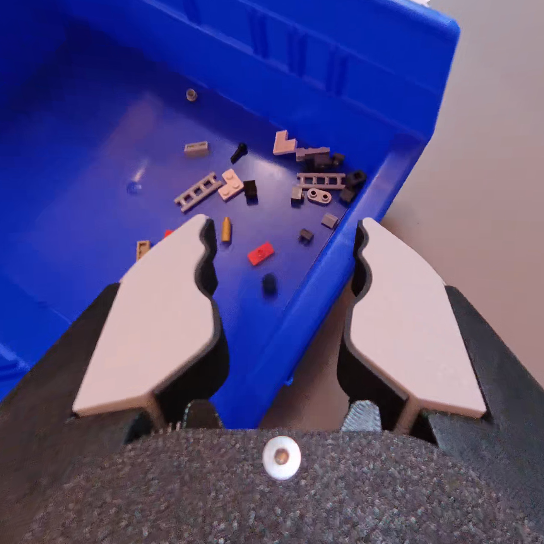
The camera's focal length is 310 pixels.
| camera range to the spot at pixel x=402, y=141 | 15.1 cm. |
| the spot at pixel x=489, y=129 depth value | 19.7 cm. |
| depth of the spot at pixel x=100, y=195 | 21.6 cm. |
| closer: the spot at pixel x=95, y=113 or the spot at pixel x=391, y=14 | The spot at pixel x=391, y=14. |
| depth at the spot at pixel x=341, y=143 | 18.7 cm. |
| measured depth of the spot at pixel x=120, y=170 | 21.7 cm. |
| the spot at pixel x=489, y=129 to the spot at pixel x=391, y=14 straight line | 13.6 cm. |
